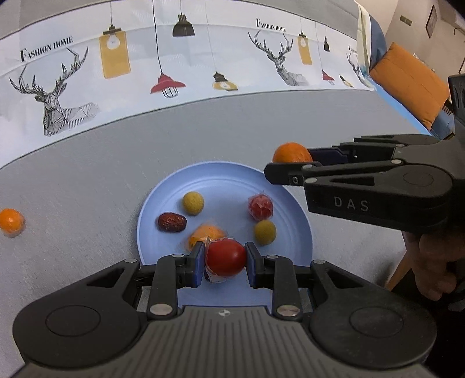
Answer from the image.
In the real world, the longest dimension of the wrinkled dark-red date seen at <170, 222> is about 3.3 centimeters.
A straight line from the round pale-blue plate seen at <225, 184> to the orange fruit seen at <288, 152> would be 12.6 centimeters long.
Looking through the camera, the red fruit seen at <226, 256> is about 13.3 centimeters away.
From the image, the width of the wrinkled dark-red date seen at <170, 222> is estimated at 2.1 centimeters.
